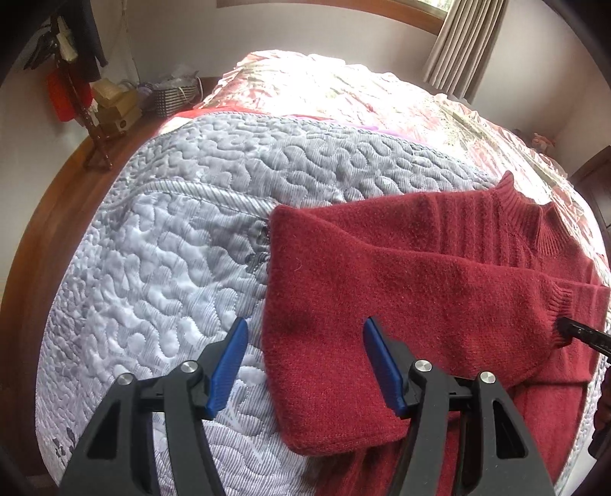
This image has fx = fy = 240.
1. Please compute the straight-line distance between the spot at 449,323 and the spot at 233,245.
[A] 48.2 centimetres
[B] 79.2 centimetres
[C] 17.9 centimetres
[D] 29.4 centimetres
C
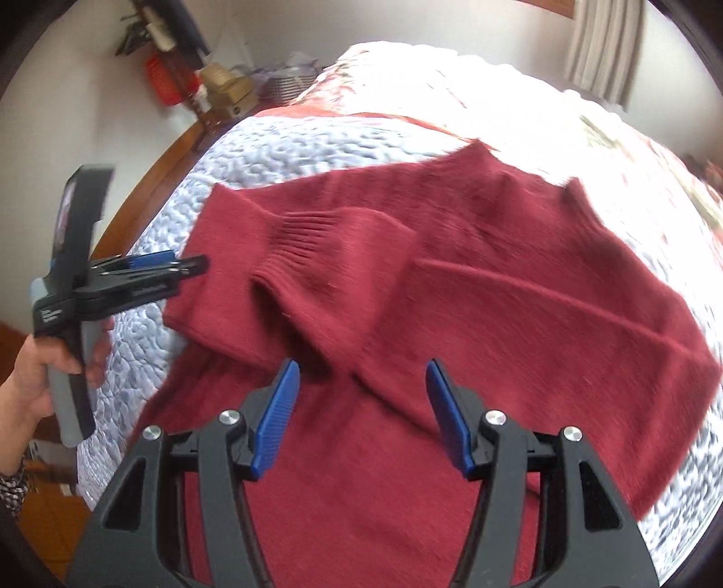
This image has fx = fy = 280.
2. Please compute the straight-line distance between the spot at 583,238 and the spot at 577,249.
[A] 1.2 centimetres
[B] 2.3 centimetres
A
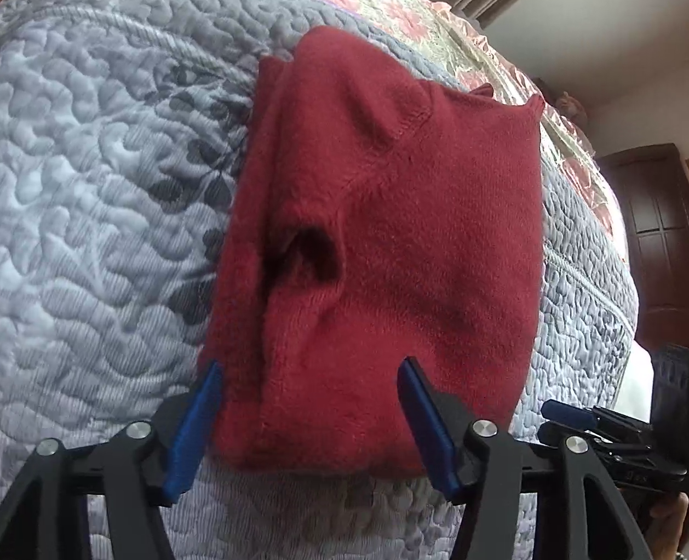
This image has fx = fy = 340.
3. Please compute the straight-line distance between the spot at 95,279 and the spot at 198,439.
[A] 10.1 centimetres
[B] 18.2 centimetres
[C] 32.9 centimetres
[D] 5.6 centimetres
A
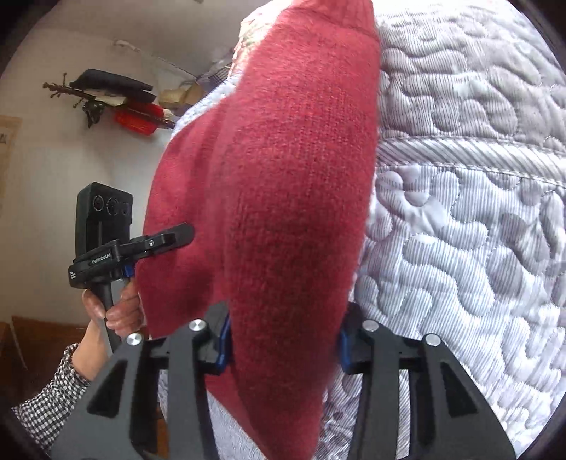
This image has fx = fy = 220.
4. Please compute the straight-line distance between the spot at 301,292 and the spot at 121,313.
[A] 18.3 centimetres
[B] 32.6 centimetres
A
